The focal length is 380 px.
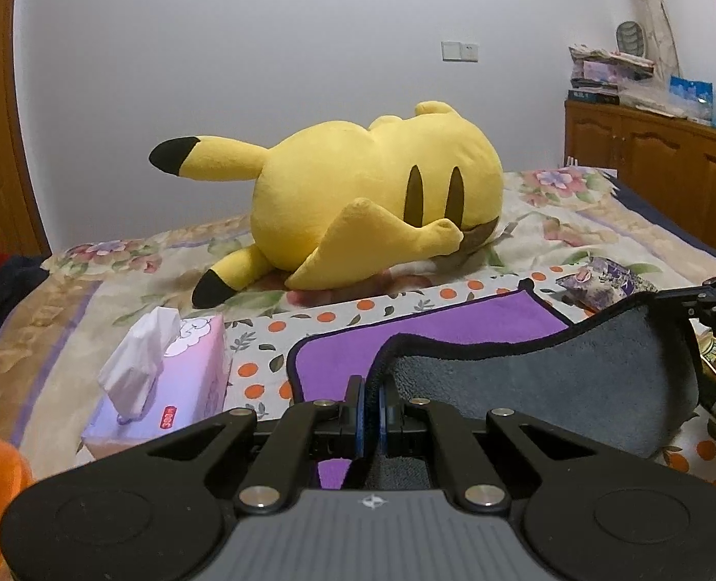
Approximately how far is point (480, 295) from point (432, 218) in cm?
13.8

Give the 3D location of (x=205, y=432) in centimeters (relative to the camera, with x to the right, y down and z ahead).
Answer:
(-3.8, 3.5, 8.4)

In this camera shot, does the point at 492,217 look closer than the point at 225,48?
Yes

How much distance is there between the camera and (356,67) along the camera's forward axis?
1.364 meters

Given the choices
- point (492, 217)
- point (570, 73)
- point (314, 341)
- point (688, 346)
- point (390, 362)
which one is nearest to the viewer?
point (390, 362)

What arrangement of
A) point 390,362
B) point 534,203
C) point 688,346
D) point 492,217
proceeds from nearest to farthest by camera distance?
point 390,362, point 688,346, point 492,217, point 534,203

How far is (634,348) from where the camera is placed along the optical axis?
215 millimetres

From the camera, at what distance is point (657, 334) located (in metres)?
0.214

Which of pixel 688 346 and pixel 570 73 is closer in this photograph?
pixel 688 346

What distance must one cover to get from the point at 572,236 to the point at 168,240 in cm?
82.3

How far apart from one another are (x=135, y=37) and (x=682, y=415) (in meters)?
1.843

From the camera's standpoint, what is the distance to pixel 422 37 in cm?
134.1

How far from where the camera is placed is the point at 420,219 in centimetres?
52.4

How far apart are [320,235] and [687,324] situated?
0.413 m

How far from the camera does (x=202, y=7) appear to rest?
110.8 centimetres

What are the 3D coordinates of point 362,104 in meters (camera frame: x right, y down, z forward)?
(0.011, -0.768, 1.442)

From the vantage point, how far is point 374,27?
1290 mm

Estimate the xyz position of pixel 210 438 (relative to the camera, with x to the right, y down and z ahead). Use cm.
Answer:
(-3.7, 3.6, 8.4)

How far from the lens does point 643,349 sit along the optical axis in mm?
213

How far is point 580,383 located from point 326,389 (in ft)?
0.680

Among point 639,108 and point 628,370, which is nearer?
point 628,370

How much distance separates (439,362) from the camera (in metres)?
0.173

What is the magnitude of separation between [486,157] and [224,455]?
1.780 ft
